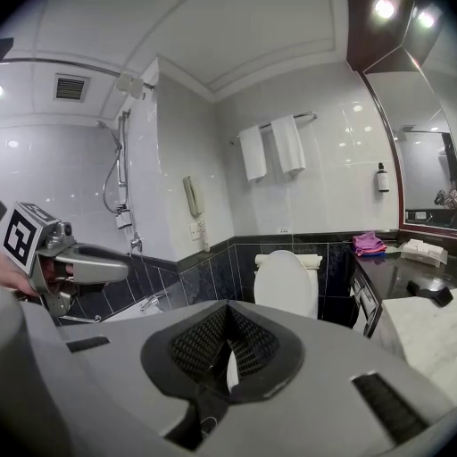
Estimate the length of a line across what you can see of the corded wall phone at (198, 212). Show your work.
Actual size ≈ 42.1 cm
Edge pixels: (190, 176), (207, 251)
Size in pixels = √((207 - 190)² + (251 - 176)²) = 77 px
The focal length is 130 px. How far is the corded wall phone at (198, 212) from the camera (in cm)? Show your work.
Depth = focal length · actual size / size in pixels = 130 · 42.1 / 77 = 71.1 cm
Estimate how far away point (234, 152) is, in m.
0.938
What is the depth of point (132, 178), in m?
0.758
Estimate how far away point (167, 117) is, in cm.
57.9
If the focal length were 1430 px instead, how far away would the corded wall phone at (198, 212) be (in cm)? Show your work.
Depth = focal length · actual size / size in pixels = 1430 · 42.1 / 77 = 781.9 cm
